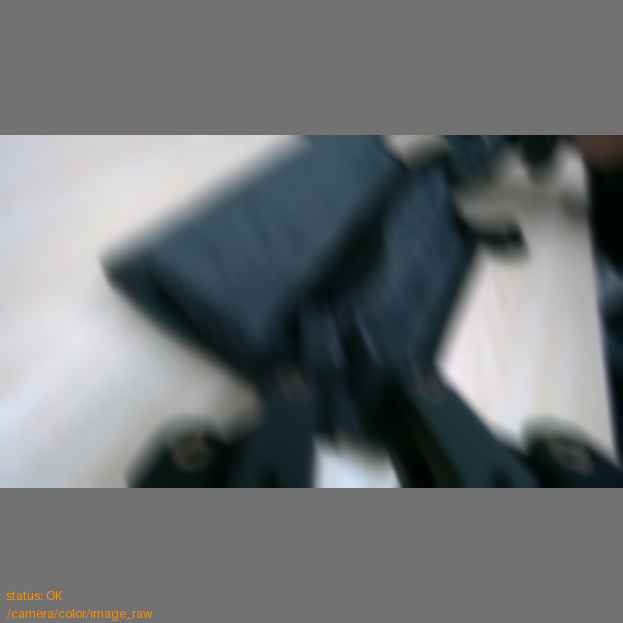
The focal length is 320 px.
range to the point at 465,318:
7.5 inches
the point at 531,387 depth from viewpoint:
6.8 inches
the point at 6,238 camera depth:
5.6 inches
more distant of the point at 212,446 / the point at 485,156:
the point at 485,156
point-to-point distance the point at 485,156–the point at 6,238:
9.8 inches
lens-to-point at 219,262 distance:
5.9 inches
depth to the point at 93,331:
5.1 inches
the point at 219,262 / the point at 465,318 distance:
5.6 inches
